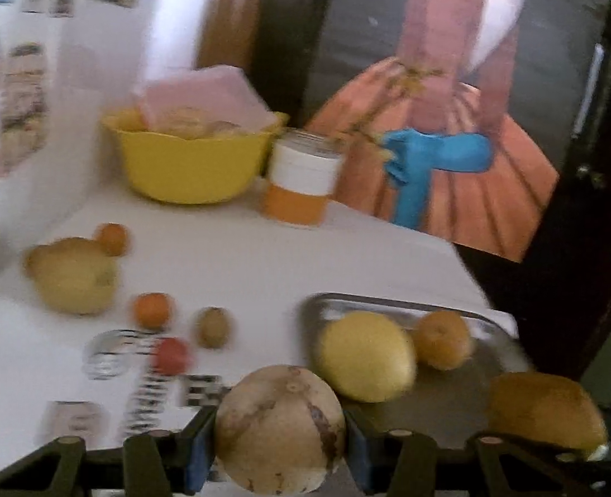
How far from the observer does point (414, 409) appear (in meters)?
0.259

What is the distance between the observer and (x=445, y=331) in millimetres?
294

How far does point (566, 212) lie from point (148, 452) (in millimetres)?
1043

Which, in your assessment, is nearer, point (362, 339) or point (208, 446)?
point (208, 446)

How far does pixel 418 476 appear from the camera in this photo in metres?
0.076

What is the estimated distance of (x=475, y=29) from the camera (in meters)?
0.705

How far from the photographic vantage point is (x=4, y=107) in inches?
9.07

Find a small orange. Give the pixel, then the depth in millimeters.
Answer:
(443, 339), 291 millimeters

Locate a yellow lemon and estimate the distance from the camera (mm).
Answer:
(366, 355), 238 mm

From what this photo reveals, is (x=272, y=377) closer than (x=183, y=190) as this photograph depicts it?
Yes

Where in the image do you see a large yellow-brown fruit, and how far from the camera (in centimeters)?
(74, 282), 23.7 centimeters

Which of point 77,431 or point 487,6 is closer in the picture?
point 77,431

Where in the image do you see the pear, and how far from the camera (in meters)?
(543, 416), 0.142 meters

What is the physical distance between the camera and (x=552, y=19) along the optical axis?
68.0 centimetres

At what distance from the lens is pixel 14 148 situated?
25.6cm

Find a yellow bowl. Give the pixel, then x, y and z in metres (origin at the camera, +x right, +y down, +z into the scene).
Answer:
(192,165), at (-0.115, -0.089, 0.416)

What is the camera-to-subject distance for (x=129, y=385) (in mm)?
216

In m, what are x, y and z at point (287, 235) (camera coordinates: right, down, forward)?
(-0.020, -0.015, 0.466)

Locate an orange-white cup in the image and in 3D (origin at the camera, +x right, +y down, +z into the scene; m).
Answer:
[301,184], at (-0.004, -0.073, 0.470)

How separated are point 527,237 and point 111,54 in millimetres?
918

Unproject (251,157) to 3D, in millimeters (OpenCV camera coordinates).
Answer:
(-59, -102, 455)

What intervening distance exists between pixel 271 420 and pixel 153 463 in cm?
4.7

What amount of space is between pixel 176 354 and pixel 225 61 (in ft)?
1.483
